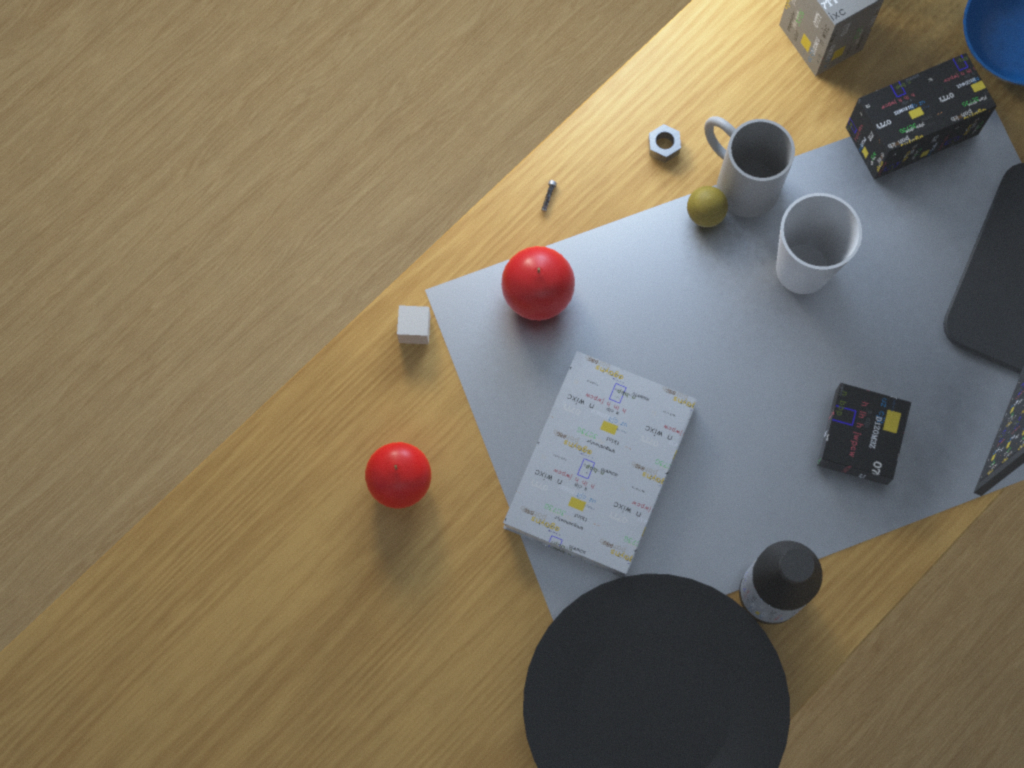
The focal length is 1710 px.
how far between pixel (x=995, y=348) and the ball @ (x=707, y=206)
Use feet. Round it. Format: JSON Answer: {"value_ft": 1}
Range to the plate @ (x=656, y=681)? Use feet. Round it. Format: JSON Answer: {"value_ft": 5}
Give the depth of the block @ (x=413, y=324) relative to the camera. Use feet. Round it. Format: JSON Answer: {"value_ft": 6}
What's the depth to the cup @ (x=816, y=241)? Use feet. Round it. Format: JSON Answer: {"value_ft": 6}
